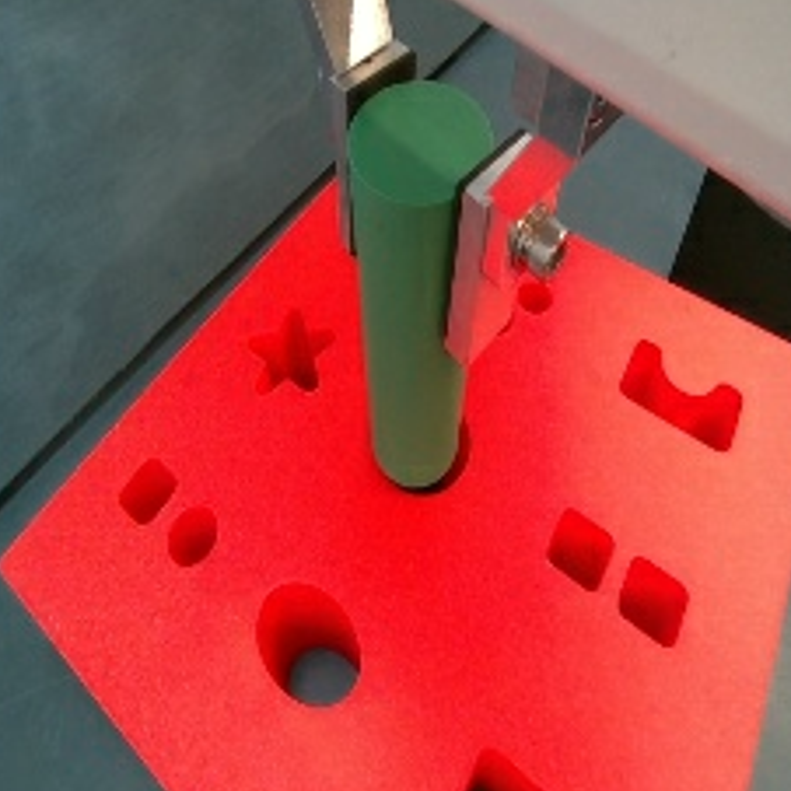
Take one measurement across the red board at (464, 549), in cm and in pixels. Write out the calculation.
Actual size ~ 24.9 cm
Edges: (79, 469), (781, 615)
Size in the image = sqrt((781 - 79)**2 + (615 - 469)**2) = 717 px
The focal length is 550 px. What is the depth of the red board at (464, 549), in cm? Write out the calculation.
Depth = focal length * actual size / size in the image = 550 * 24.9 / 717 = 19.1 cm
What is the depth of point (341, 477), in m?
0.203
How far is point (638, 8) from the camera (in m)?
0.061
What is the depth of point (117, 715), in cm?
16.8
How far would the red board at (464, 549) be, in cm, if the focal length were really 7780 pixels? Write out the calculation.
Depth = focal length * actual size / size in the image = 7780 * 24.9 / 717 = 270.2 cm
